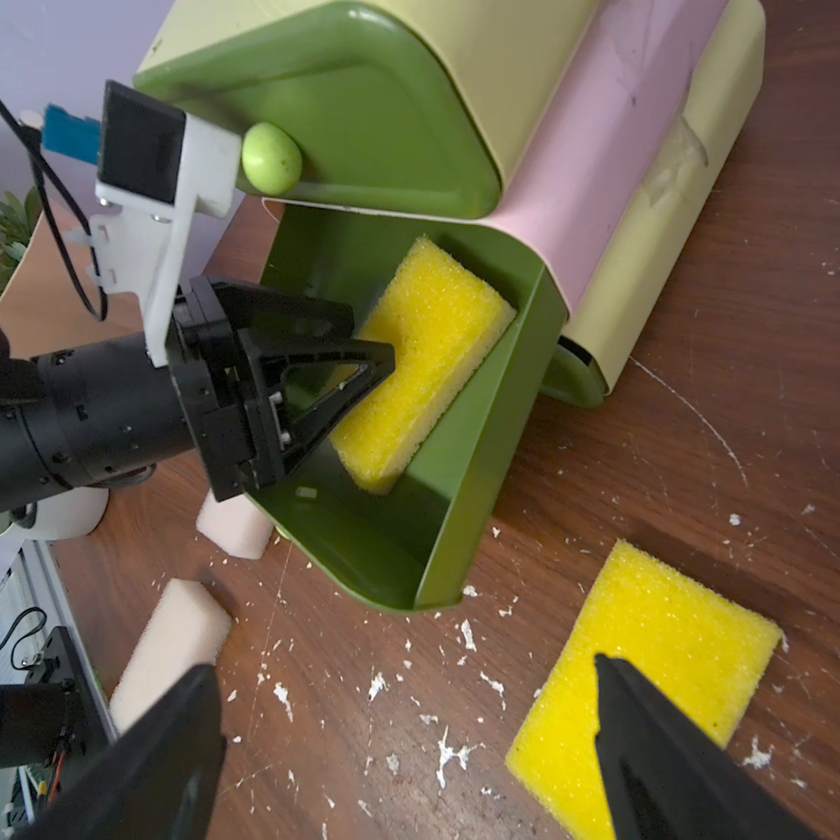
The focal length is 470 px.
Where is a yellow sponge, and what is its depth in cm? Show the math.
Pixel: (432, 341)
Endpoints: (338, 454), (471, 272)
Span in the image = √((471 - 338)² + (454 - 272)²) = 225 px
Physical span ≈ 11.8 cm
Depth = focal length · physical span / span in the image = 470 · 11.8 / 225 = 24.6 cm
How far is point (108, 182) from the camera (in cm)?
17.3
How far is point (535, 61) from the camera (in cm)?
14.3
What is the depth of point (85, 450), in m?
0.202
